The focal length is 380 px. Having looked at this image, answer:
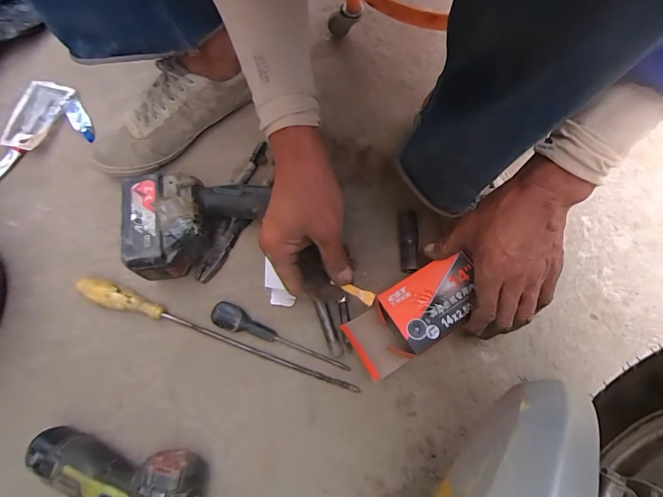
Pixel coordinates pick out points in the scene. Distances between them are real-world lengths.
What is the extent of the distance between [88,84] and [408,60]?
495 mm

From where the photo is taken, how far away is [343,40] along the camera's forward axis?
0.584 m

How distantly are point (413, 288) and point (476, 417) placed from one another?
0.166m

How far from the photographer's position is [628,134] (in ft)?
0.968

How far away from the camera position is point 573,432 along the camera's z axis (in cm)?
19.1

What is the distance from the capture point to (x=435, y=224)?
1.568 ft

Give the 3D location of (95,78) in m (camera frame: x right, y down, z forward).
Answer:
(-0.368, -0.267, 0.608)

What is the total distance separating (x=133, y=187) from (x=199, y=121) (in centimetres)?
13.8

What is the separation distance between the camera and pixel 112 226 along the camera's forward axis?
53.4 centimetres

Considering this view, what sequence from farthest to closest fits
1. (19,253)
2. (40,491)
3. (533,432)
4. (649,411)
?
(19,253), (40,491), (649,411), (533,432)

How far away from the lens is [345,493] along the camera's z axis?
1.343 feet

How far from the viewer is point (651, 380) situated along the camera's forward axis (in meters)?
0.278

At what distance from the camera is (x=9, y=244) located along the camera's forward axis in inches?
20.31

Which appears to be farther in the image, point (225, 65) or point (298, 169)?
point (225, 65)

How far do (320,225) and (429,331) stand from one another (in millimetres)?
169

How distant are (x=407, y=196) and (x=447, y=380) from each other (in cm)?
24.0

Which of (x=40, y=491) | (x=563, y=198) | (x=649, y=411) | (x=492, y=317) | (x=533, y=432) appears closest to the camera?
(x=533, y=432)

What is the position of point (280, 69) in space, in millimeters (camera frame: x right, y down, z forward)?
(-41, -147, 312)

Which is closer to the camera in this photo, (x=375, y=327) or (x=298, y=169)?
(x=298, y=169)

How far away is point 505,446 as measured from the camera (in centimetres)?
19.4

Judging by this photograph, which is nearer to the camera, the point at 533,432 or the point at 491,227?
the point at 533,432

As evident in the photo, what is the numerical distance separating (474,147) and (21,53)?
2.274 feet

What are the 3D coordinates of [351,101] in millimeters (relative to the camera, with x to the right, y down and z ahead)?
(29, -212, 540)
